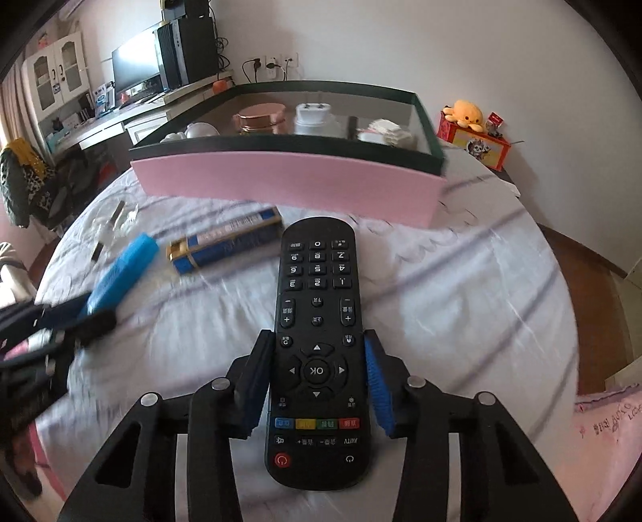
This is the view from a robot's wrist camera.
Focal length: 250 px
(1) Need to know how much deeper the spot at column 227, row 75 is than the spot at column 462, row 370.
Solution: 80.8 centimeters.
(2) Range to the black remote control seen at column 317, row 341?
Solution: Its depth is about 10.7 centimeters.
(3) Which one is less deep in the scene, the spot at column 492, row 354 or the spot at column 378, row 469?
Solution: The spot at column 378, row 469 is the nearer one.
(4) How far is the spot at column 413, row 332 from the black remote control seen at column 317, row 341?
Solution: approx 5.2 centimeters
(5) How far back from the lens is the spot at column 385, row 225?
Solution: 16.8 centimeters or so.
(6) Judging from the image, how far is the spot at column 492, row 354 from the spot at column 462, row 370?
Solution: I get 2.4 centimeters.
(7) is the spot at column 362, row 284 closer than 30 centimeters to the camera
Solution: Yes
